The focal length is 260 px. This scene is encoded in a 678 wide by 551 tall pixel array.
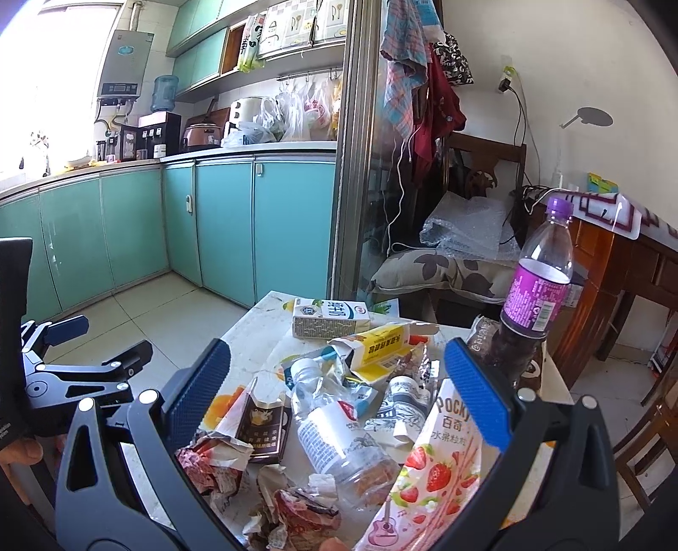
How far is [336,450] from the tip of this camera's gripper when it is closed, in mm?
100

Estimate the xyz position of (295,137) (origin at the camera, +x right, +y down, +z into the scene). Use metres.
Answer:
(-0.192, -0.578, 1.069)

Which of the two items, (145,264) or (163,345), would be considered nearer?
(163,345)

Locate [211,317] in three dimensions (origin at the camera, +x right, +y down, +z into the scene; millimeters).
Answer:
(-599, 246, 1124)

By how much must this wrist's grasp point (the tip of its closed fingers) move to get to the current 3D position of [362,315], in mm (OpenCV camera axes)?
(35, 35, 243)

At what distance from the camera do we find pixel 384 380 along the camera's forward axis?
259 mm

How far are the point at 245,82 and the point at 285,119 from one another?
0.709 metres

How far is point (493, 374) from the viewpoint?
77 mm

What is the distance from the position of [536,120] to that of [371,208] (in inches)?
38.36

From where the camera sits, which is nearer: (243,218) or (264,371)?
(264,371)

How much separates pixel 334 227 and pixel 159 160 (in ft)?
4.446

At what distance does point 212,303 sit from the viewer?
48.57 inches

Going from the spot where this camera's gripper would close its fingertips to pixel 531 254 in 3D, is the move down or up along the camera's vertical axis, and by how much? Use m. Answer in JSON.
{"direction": "up", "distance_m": 0.047}

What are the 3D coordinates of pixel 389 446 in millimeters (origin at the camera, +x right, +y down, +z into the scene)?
(45, 159, 186)

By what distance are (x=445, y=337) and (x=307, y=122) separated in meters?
1.134

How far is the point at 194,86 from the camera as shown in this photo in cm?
131.0

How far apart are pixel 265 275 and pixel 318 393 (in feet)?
2.876

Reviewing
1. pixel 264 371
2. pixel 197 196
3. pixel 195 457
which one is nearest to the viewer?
pixel 195 457

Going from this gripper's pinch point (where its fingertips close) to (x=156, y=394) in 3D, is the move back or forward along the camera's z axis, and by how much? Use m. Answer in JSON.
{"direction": "back", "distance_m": 0.068}

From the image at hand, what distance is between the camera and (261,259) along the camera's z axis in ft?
3.428

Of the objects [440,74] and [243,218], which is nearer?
[440,74]

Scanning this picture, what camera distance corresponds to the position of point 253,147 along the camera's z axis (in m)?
0.871

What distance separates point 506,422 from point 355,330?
31.3cm

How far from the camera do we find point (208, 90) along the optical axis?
1425 millimetres

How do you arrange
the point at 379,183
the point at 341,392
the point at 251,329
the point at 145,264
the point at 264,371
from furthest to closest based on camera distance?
the point at 145,264
the point at 379,183
the point at 251,329
the point at 264,371
the point at 341,392

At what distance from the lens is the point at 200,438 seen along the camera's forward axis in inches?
5.42

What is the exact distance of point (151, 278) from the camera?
1.375 m
